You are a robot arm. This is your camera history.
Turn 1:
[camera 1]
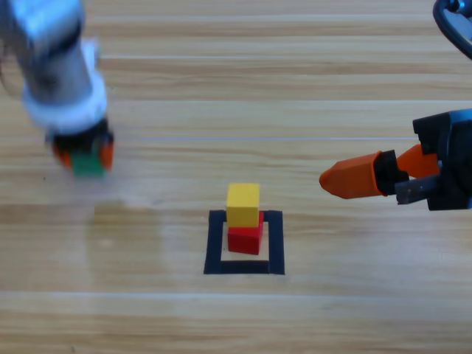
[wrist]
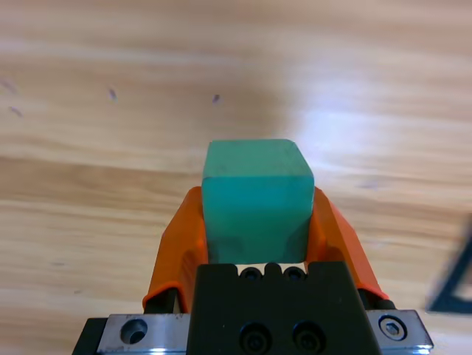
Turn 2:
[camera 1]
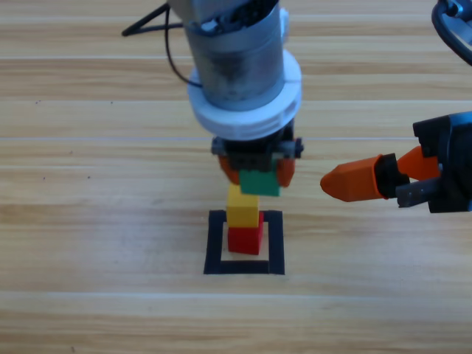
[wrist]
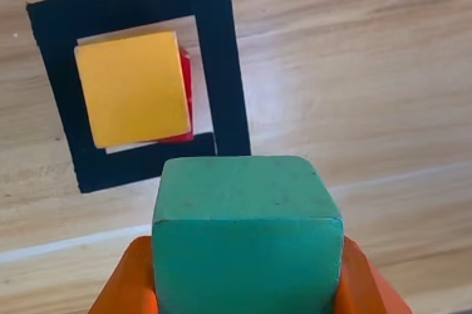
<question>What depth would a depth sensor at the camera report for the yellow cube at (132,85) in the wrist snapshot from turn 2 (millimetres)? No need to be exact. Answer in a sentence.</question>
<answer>The yellow cube at (132,85) in the wrist snapshot from turn 2 appears at a camera distance of 187 mm.</answer>
